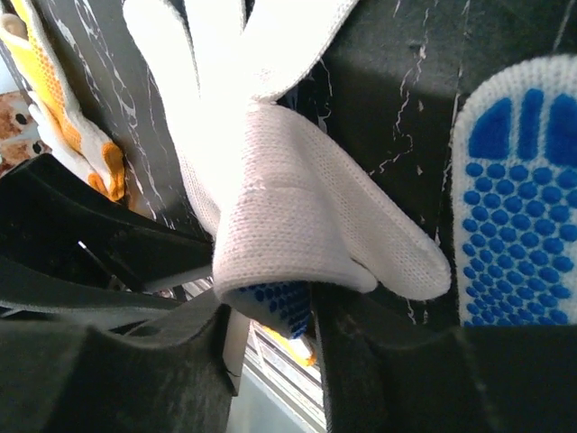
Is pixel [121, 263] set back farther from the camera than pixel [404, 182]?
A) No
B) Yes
B
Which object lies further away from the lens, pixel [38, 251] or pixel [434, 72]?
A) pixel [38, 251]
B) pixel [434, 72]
A
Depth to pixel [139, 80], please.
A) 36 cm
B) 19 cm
B
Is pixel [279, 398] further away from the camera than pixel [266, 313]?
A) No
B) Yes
B
